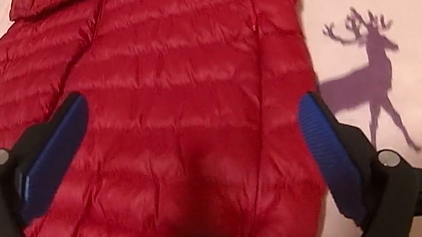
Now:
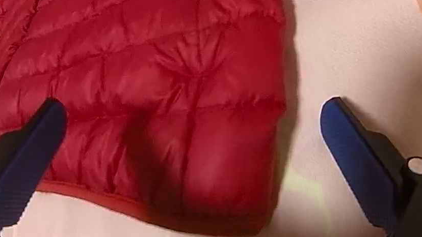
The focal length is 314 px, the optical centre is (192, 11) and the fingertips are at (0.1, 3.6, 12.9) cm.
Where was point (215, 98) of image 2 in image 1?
out of view
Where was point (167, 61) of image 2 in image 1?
[228, 205]
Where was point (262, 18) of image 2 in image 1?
[310, 186]
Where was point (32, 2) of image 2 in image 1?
[57, 78]
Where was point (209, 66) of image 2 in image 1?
[263, 218]
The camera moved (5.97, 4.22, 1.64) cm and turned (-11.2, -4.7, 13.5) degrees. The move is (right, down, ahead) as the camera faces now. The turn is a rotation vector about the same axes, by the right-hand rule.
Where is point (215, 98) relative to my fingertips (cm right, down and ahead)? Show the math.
Match in image 1: out of view, so can't triangulate
Depth by eye ≈ 11.6 cm
Right of the camera = (x - centre x) × depth / focal length = (215 - 192) × 11.6 / 314 = 0.8 cm
Down from the camera = (y - centre y) × depth / focal length = (98 - 11) × 11.6 / 314 = 3.2 cm
From the fingertips = (right, down, depth) - fingertips = (0.8, 3.2, 11.6) - (0.1, 3.6, 12.9) = (0.7, -0.4, -1.3) cm
Between the fingers? yes
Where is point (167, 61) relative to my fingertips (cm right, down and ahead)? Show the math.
Match in image 1: (228, 205)
Lens distortion: too large to triangulate
Depth by eye ≈ 13.4 cm
Right of the camera = (x - centre x) × depth / focal length = (167 - 192) × 13.4 / 314 = -1.1 cm
Down from the camera = (y - centre y) × depth / focal length = (61 - 11) × 13.4 / 314 = 2.1 cm
From the fingertips = (right, down, depth) - fingertips = (-1.1, 2.1, 13.4) - (0.1, 3.6, 12.9) = (-1.2, -1.5, 0.5) cm
Between the fingers? maybe
